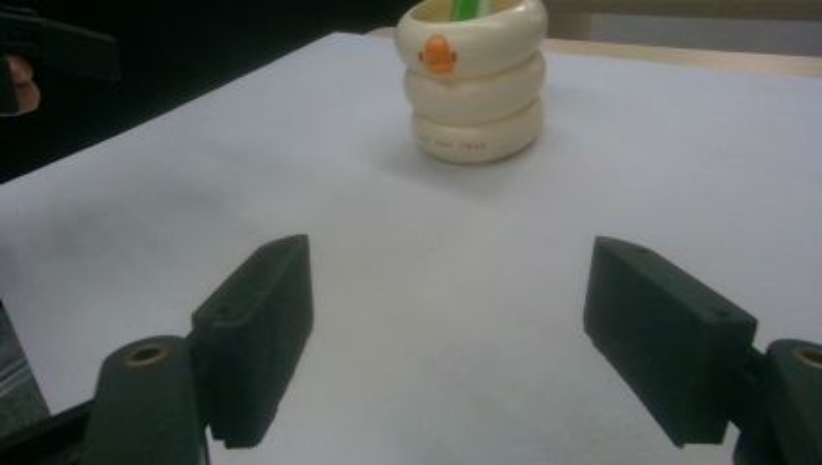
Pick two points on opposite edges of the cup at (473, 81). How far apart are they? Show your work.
Physical size ~ 9.4 cm
Opposite edges: (404, 81), (541, 81)
Apparent size = 541 - 404 = 137 px
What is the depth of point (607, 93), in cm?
36.3
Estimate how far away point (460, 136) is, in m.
0.29
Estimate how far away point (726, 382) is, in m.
0.06
